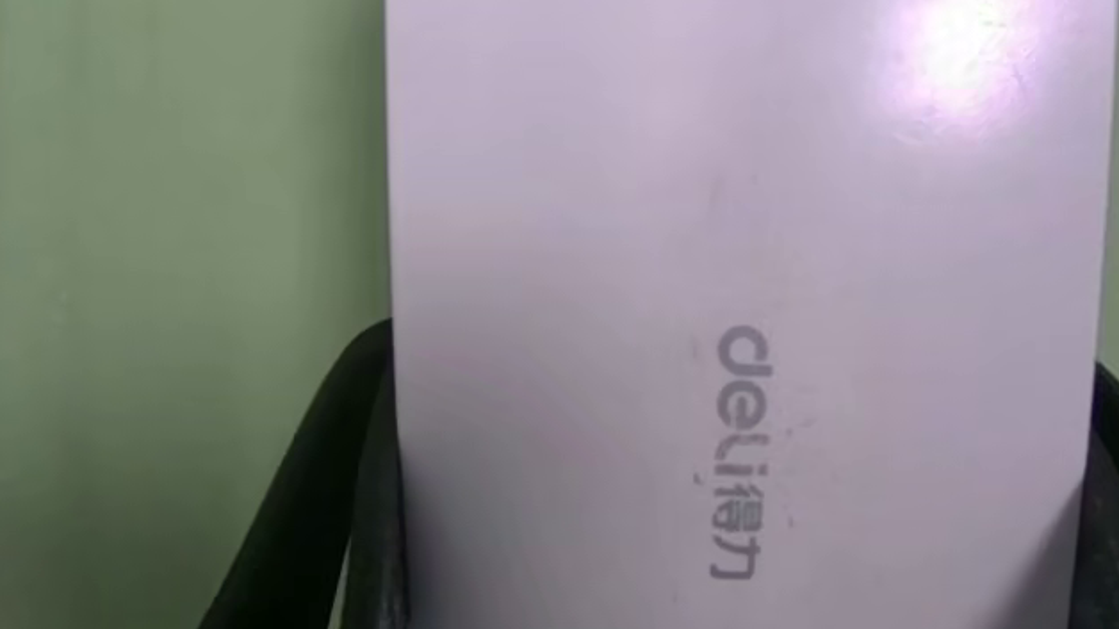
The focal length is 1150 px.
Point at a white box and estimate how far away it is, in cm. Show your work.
Location: (743, 193)
Edges: (394, 375), (1091, 375)
Size in pixels = 1091 - 394 = 697 px
True size ≈ 6.7 cm
Depth = focal length * true size / size in pixels = 1150 * 6.7 / 697 = 11.1 cm
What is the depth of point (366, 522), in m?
0.10
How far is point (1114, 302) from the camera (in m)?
0.14
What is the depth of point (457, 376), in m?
0.11
